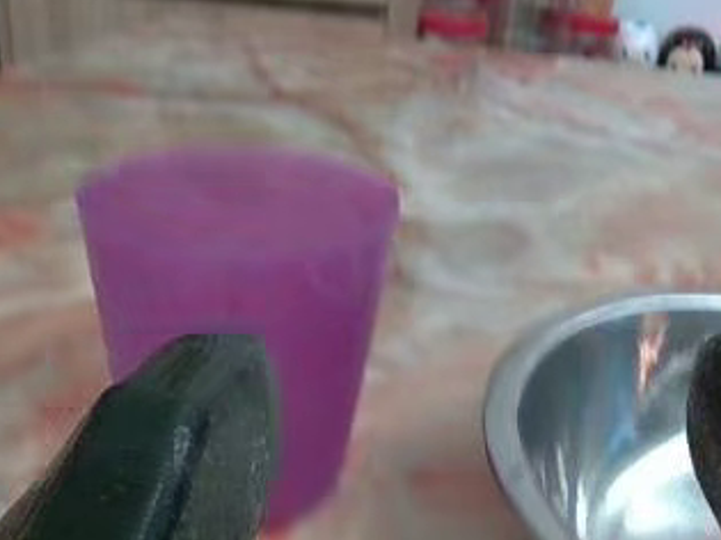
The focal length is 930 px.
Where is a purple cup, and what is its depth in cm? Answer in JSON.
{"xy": [234, 310], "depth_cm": 20.1}
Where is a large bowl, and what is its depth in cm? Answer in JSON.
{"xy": [653, 515], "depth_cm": 25.3}
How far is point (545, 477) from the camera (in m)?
0.228
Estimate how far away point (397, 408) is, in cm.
30.0
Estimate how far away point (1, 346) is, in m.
0.316
